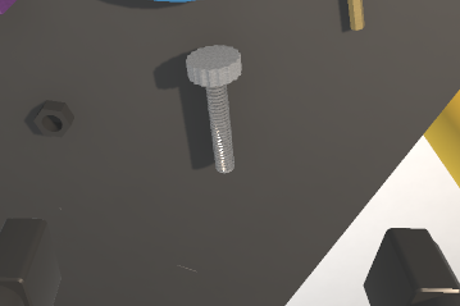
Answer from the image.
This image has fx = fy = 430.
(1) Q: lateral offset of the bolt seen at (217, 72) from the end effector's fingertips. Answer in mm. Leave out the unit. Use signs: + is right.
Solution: 8
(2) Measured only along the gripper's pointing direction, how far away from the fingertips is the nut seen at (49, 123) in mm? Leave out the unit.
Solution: 219
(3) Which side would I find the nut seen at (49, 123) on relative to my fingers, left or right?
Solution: left
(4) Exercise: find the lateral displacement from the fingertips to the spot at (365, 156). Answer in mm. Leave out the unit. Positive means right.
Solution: 142
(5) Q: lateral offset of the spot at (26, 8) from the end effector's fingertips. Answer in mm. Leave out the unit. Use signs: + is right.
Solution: -126
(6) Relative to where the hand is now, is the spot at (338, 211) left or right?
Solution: right
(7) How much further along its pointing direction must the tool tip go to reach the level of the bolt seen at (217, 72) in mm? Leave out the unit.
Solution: 185
